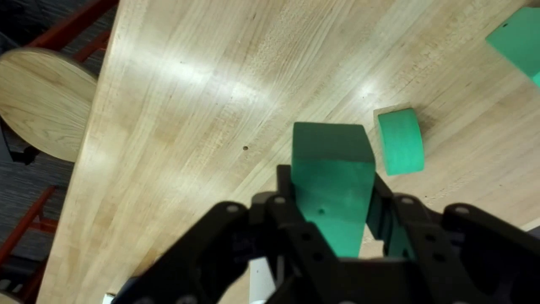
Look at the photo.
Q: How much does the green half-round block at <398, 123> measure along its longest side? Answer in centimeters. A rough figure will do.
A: about 7 centimetres
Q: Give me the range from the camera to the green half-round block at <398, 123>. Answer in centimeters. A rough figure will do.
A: about 33 centimetres
